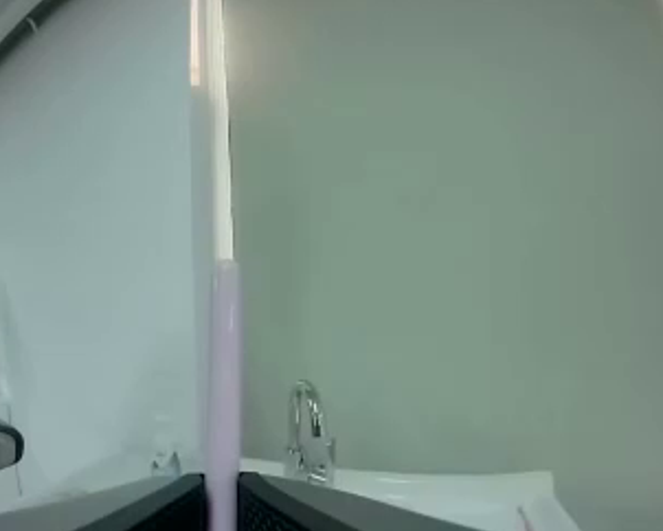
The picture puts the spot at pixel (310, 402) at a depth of 0.495 m.
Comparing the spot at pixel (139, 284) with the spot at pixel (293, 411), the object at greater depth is the spot at pixel (139, 284).
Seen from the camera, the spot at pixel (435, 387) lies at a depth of 0.741 m.
